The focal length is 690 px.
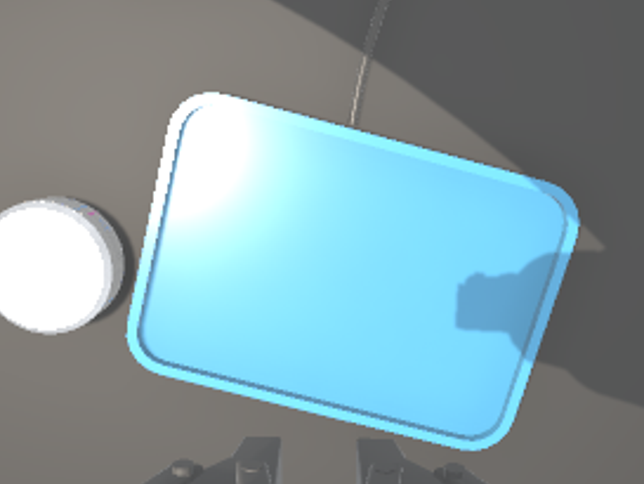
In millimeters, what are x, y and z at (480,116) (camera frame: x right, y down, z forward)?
(102, -79, 451)

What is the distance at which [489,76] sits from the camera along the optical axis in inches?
17.61

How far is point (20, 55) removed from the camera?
0.449m

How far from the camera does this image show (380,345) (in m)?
0.472

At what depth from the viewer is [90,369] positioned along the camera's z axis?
0.480 meters

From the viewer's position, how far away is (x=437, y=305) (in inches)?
18.41

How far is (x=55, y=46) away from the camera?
0.447 m

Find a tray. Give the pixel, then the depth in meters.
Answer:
(347, 272), 0.465 meters

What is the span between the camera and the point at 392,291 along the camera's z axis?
18.36 inches

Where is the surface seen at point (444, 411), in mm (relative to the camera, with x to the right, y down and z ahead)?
(86, 119, 479)

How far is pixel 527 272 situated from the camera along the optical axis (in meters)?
0.463

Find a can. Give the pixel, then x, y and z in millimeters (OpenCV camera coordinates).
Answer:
(50,265), at (-168, 15, 433)
